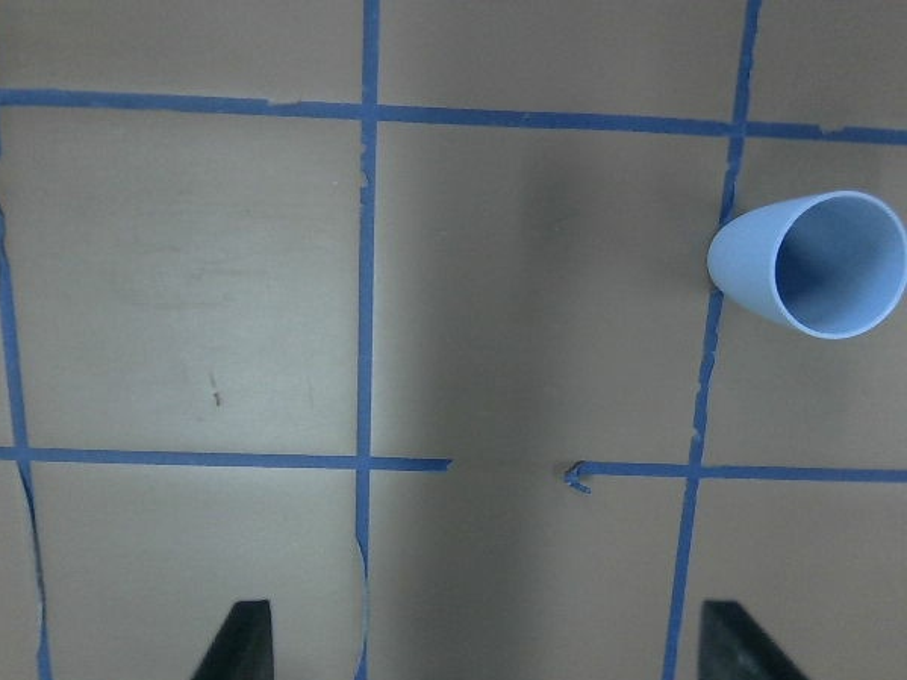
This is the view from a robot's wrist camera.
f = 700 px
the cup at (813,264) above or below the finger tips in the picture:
above
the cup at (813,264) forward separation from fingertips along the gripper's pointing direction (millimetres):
301
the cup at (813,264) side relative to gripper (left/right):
right
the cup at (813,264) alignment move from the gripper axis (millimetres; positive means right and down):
(232, -89)
